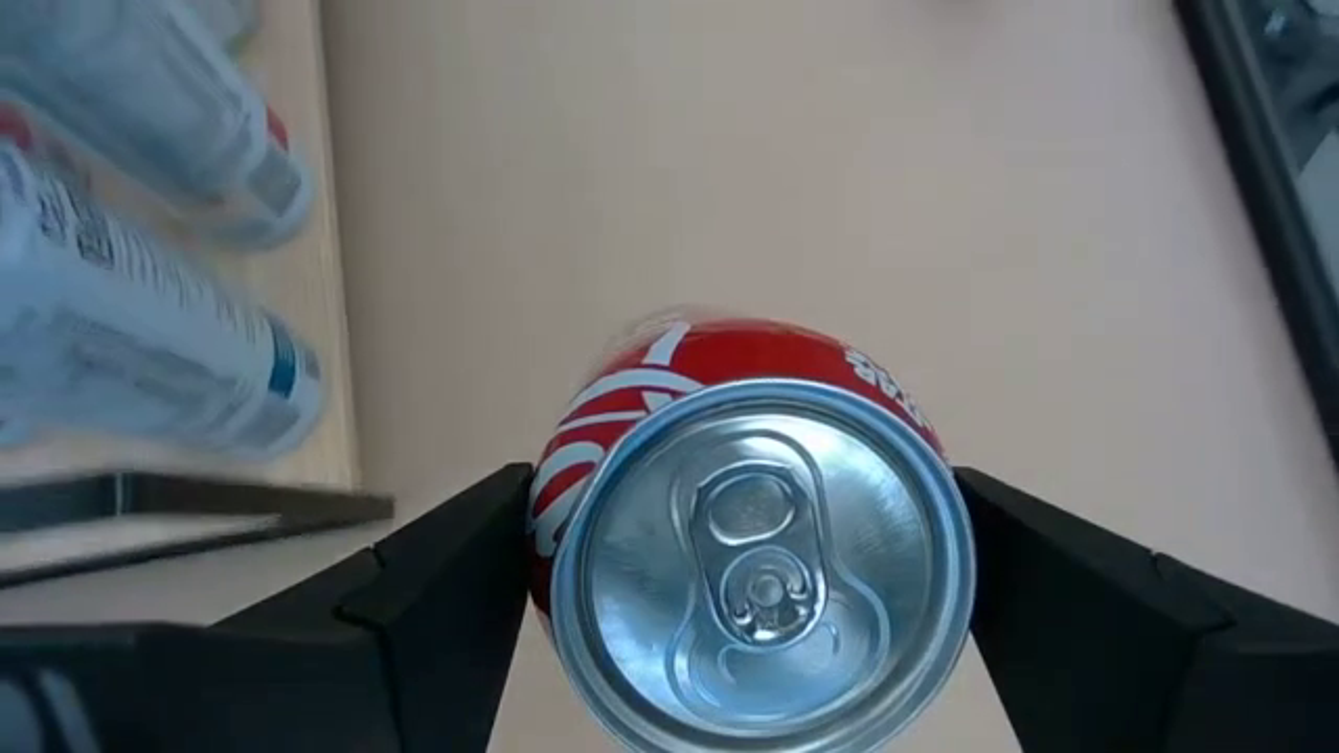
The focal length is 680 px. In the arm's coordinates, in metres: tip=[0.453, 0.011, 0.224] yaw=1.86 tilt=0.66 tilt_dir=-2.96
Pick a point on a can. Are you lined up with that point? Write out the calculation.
Can: pixel (756, 572)
Going straight down, the gripper lands at: (740, 499)
Error right in the picture ~ -0.002 m
Error up in the picture ~ -0.012 m
Picture right, in the arm's axes = (cos(yaw), sin(yaw)) = (cos(1.86), sin(1.86)) = (-0.285, 0.958)
Picture up, in the arm's axes = (-sin(yaw), cos(yaw)) = (-0.958, -0.285)
Move = error right * picture right + error up * picture up = -0.002 * (-0.285, 0.958) + (-0.012) * (-0.958, -0.285) = (0.012, 0.002) m
Target = tip + move = (0.453, 0.011) + (0.012, 0.002) = (0.465, 0.013) m
Distance to move = sqrt(0.012**2 + 0.002**2) = 0.012 m
Lined up (within 0.02 m)? 0.012 < 0.02, so yes
